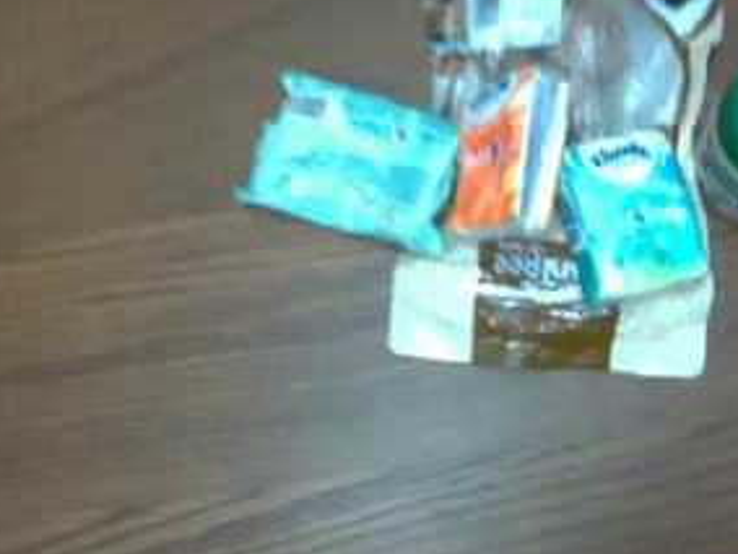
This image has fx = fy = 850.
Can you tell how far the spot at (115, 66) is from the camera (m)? 0.516
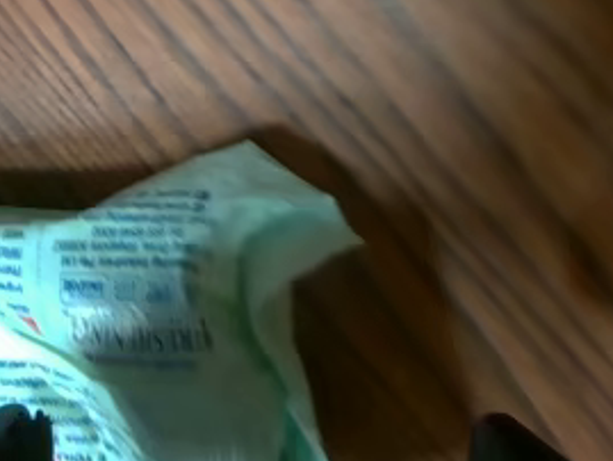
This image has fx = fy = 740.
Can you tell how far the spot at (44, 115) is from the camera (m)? 0.131
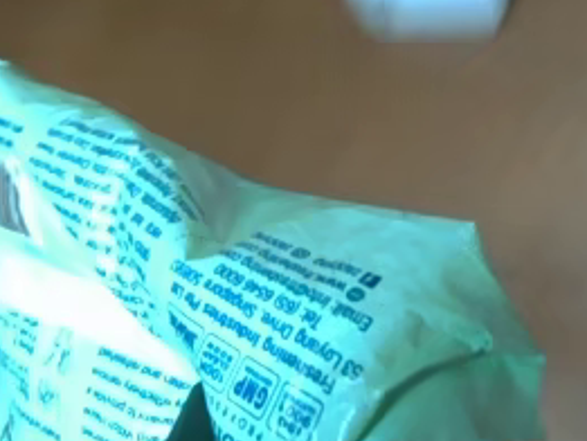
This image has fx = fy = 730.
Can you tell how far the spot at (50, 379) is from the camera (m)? 0.114
